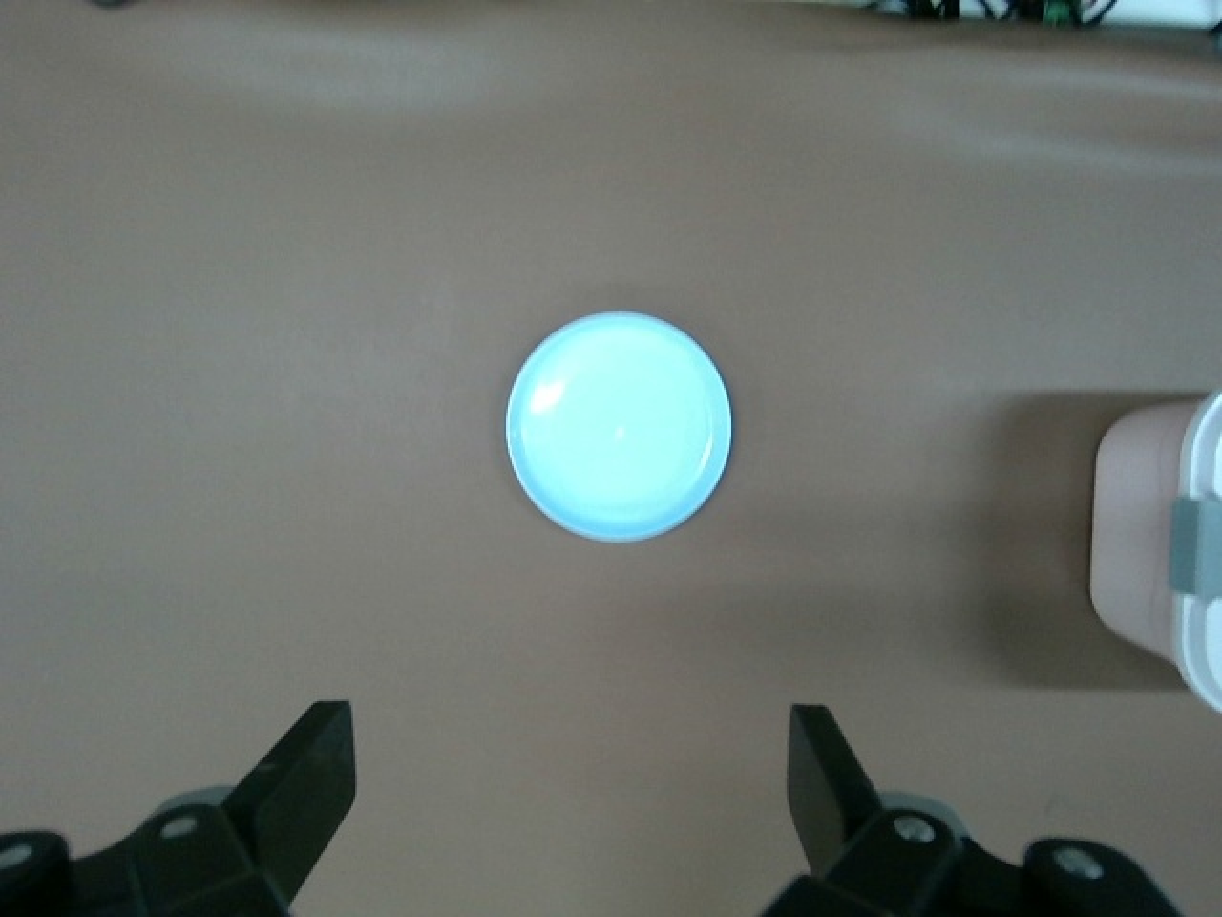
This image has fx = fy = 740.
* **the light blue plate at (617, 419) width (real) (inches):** 7
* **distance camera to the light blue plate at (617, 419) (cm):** 62
